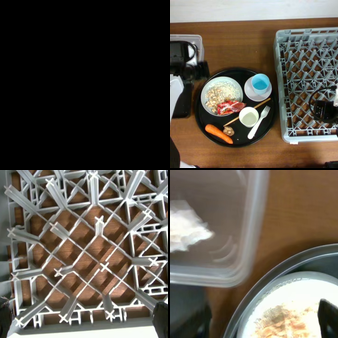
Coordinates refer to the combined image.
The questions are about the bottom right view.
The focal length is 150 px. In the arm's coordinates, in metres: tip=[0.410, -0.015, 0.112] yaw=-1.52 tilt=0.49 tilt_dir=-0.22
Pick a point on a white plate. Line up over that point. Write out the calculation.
White plate: pixel (312, 289)
Spot straight below the gripper: (253, 279)
Gap right in the image ≈ 0.082 m
Gap up in the image ≈ -0.013 m
Image right, in the arm's axes = (cos(yaw), sin(yaw)) = (cos(-1.52), sin(-1.52)) = (0.051, -0.999)
Image up, in the arm's axes = (-sin(yaw), cos(yaw)) = (0.999, 0.051)
Move = gap right * image right + gap up * image up = 0.082 * (0.051, -0.999) + (-0.013) * (0.999, 0.051) = (-0.009, -0.083) m
New position = tip + move = (0.410, -0.015) + (-0.009, -0.083) = (0.401, -0.098) m
Distance to move = sqrt((-0.009)^2 + (-0.083)^2) = 0.083 m
Lined up before the move (within 0.02 m)? 0.083 >= 0.02, so no
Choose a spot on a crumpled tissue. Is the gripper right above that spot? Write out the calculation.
Crumpled tissue: pixel (175, 224)
Spot straight below the gripper: (253, 279)
Gap right in the image ≈ -0.105 m
Gap up in the image ≈ 0.073 m
Image right, in the arm's axes = (cos(yaw), sin(yaw)) = (cos(-1.52), sin(-1.52)) = (0.051, -0.999)
Image up, in the arm's axes = (-sin(yaw), cos(yaw)) = (0.999, 0.051)
Move = gap right * image right + gap up * image up = -0.105 * (0.051, -0.999) + 0.073 * (0.999, 0.051) = (0.068, 0.109) m
New position = tip + move = (0.410, -0.015) + (0.068, 0.109) = (0.478, 0.094) m
Distance to move = sqrt(0.068^2 + 0.109^2) = 0.128 m
Lined up (within 0.02 m)? 0.128 >= 0.02, so no
